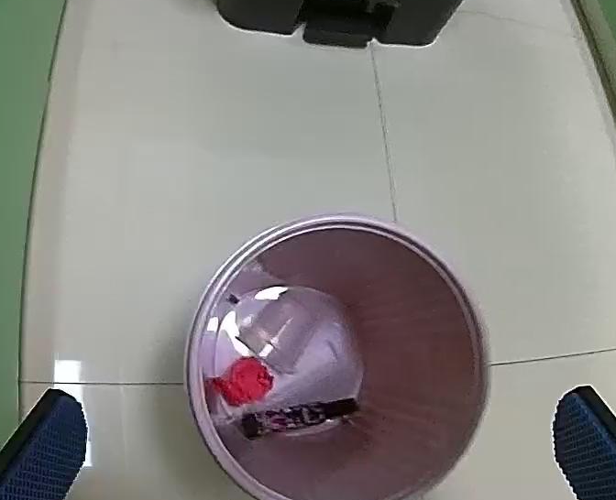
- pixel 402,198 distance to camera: 75.8 centimetres
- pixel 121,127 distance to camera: 70.2 centimetres
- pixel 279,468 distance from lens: 44.8 centimetres
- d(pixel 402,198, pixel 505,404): 31.2 centimetres
